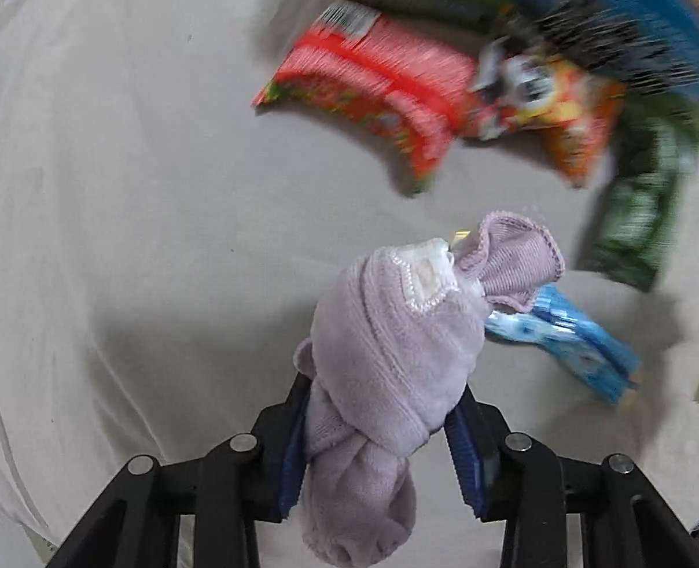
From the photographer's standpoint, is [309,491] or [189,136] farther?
[189,136]

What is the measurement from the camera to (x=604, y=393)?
0.637ft

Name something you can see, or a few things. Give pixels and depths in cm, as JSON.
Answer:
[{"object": "green bag", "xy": [641, 211], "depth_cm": 16.8}, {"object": "tabletop", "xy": [85, 148], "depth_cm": 17.5}, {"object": "red bag", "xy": [375, 84], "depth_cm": 16.1}, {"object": "orange bag", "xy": [577, 119], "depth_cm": 16.5}, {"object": "blue pack", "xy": [566, 340], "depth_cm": 19.1}]

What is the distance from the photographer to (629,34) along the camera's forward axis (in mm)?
116

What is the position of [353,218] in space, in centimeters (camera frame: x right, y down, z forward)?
(0.2, -3.5, 18.7)

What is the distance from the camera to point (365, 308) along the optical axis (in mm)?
94

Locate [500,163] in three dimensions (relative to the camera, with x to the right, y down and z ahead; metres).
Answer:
(0.088, -0.071, 0.188)

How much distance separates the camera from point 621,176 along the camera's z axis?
0.575 ft

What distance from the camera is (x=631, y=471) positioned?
0.183ft

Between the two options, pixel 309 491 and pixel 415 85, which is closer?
pixel 309 491

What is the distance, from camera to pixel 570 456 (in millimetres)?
204

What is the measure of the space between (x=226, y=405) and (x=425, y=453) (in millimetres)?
123

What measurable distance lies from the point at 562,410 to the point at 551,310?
7.7 centimetres

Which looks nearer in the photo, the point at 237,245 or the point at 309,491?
the point at 309,491

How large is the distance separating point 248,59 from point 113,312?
17.2 cm

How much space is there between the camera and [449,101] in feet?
0.546

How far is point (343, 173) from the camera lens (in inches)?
7.29

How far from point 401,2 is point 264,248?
0.168 meters
